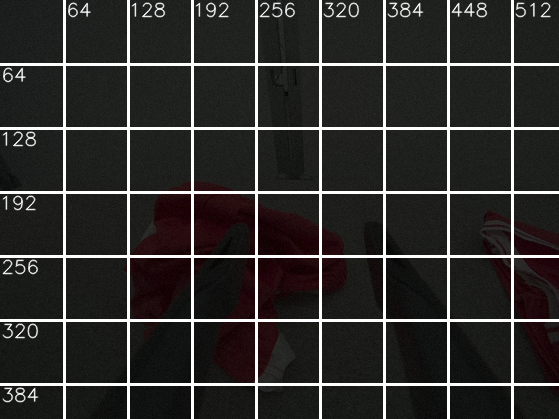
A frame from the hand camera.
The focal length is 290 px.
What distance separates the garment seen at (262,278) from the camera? Looks like 0.222 m.
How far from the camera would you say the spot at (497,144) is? Roughly 0.629 m.
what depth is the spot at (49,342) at 0.250 m or so.
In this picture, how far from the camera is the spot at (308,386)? Looks like 0.199 m.
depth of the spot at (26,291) Roughly 0.303 m from the viewpoint.
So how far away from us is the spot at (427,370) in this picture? 0.059 m from the camera.
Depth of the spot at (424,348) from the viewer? About 0.062 m.
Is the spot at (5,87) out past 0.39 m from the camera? yes
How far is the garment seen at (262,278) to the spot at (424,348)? roughly 0.168 m
